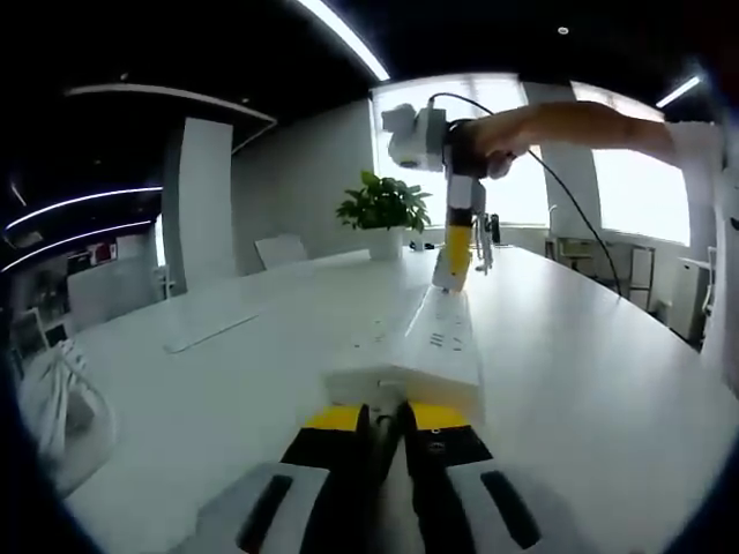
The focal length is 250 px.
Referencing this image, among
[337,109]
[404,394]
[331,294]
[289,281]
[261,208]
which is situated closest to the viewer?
[404,394]

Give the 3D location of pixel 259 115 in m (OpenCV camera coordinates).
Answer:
(-1.440, -2.083, 2.116)

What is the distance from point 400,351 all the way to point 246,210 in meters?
3.610

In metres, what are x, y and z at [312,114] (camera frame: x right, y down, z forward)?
(-0.814, -2.123, 2.332)

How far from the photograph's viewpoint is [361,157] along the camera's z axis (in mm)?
2279

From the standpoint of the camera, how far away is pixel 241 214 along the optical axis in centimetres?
301.1

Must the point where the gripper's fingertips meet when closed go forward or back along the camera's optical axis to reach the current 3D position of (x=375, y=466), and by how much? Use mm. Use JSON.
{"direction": "back", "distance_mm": 42}

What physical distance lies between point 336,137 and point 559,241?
2.550 m

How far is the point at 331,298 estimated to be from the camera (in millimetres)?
382

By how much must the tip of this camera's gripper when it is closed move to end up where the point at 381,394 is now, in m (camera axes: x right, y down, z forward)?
(0.004, -0.003, -0.020)

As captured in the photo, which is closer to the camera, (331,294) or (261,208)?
(331,294)

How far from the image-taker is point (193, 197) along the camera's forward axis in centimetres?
183.4

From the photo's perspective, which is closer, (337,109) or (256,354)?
(256,354)

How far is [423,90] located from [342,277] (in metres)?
2.528

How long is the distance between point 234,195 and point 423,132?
376.6 cm

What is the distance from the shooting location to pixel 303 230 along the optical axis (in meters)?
2.710

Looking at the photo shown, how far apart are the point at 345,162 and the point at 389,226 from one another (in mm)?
1918

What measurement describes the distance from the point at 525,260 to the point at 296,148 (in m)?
2.863

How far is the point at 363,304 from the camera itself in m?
0.335

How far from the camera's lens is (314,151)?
2440 mm

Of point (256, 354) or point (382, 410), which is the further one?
point (256, 354)

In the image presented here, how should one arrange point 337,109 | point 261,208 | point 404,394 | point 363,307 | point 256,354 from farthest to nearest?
point 261,208
point 337,109
point 363,307
point 256,354
point 404,394

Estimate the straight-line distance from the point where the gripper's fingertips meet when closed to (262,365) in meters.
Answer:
0.109

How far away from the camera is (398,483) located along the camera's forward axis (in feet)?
0.242

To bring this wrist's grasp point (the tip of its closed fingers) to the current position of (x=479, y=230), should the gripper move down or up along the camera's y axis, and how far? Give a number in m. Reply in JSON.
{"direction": "up", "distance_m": 0.110}

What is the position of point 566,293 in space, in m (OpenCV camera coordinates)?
(0.291, 0.006, 0.301)

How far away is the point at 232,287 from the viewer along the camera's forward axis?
613mm
